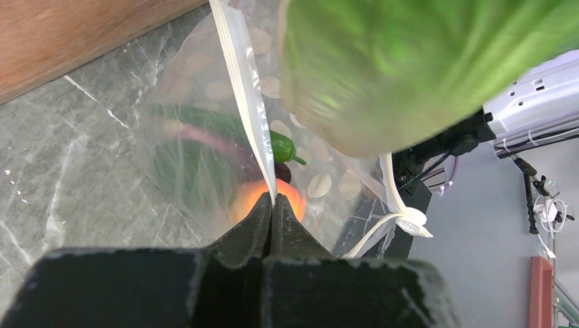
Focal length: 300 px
the spot at (522, 85) camera distance (inches) ... 15.7
the spot at (179, 39) depth estimate (inches) ... 15.1
the spot at (549, 307) distance to camera (inches) ... 24.1
depth at the spot at (111, 123) (inches) ... 12.3
the spot at (234, 281) depth from viewpoint (inches) ... 1.7
